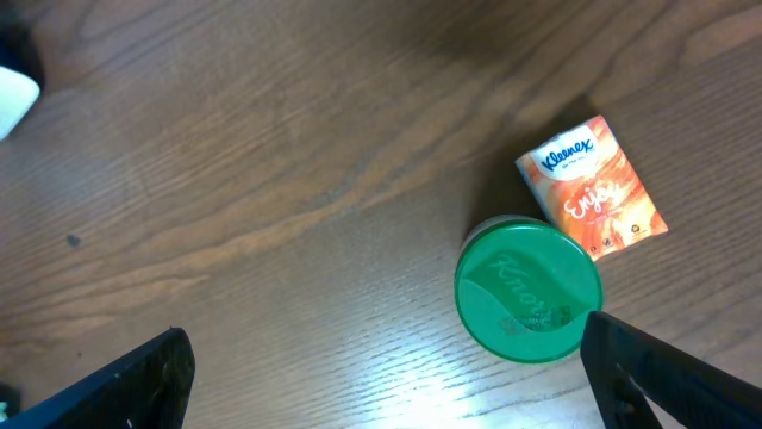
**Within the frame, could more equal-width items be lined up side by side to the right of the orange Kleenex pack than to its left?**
no

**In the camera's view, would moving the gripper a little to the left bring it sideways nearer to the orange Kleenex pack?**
no

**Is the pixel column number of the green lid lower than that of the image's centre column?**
no

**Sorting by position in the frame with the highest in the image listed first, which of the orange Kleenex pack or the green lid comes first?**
the orange Kleenex pack

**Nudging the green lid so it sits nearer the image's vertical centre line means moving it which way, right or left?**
left

